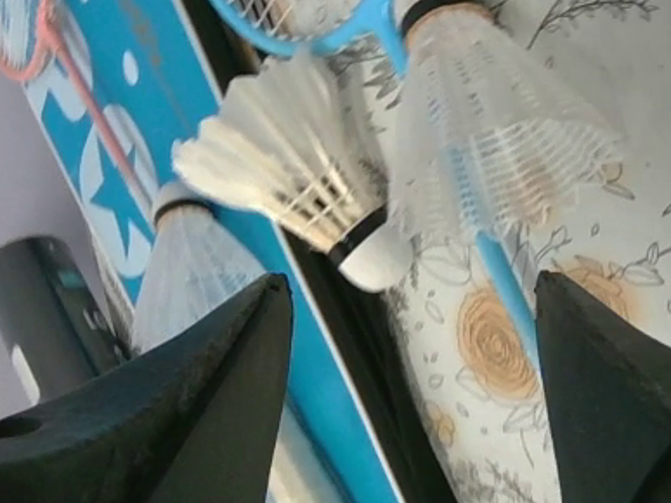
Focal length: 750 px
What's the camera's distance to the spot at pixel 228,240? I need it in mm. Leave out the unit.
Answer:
338
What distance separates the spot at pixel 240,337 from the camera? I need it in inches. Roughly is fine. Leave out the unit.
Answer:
4
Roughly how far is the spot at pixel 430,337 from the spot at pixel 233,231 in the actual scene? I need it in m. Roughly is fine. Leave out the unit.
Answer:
0.11
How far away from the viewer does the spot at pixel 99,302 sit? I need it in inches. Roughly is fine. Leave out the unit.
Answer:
22
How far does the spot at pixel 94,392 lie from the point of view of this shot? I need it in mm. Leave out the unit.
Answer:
94
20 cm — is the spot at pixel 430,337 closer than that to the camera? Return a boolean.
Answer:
False
